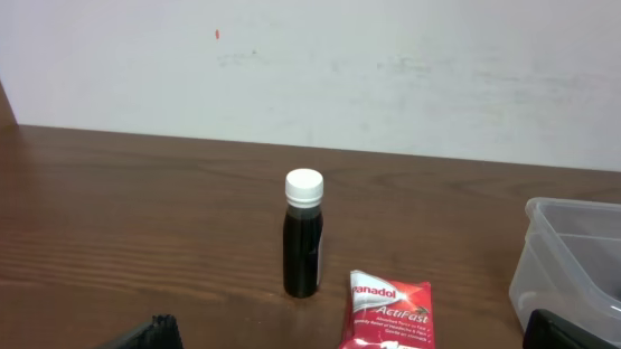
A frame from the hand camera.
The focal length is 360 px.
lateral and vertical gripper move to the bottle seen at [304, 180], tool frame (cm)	left 3.0; down 3.6
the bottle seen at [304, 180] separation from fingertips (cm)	19.4
